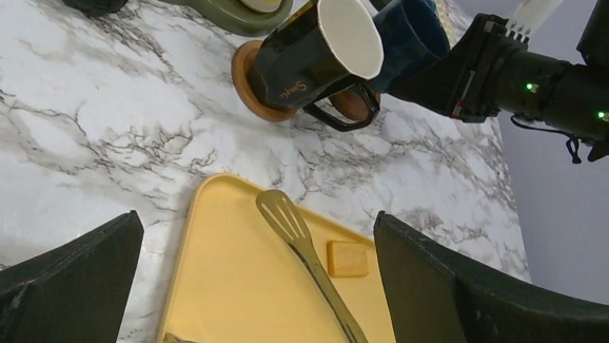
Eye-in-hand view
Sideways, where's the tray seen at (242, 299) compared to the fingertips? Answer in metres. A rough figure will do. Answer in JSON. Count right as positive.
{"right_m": -0.02}
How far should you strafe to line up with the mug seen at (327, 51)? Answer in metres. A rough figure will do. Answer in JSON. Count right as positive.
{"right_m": 0.05}
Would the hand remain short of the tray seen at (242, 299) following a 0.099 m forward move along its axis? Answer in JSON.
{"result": false}
